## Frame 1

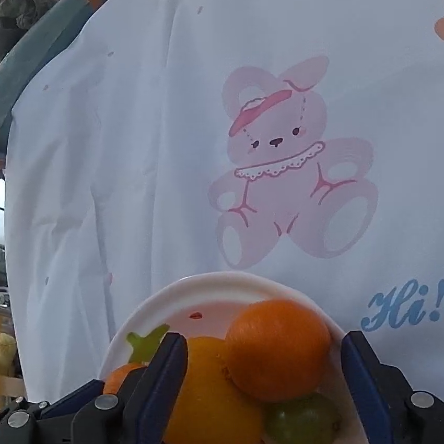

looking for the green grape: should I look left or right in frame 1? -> right
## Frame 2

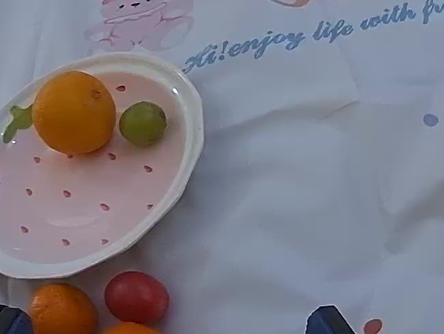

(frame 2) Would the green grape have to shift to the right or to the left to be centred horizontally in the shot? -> right
